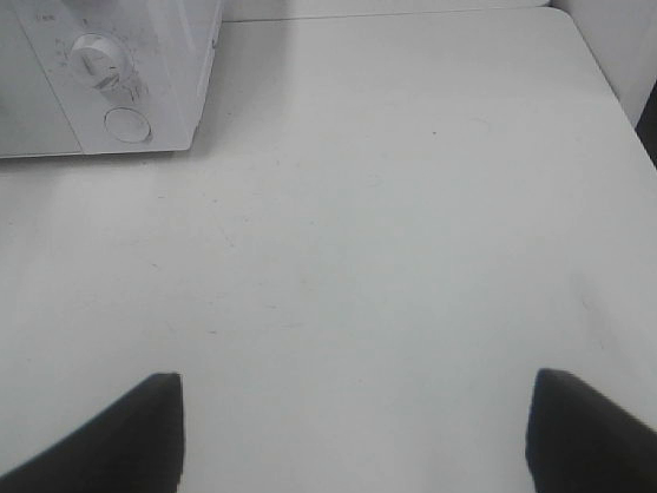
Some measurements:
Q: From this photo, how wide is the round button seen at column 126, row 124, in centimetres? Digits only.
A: 3.5
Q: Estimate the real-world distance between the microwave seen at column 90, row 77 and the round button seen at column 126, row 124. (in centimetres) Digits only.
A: 5.8
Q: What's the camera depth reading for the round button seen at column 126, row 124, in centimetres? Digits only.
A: 48.9
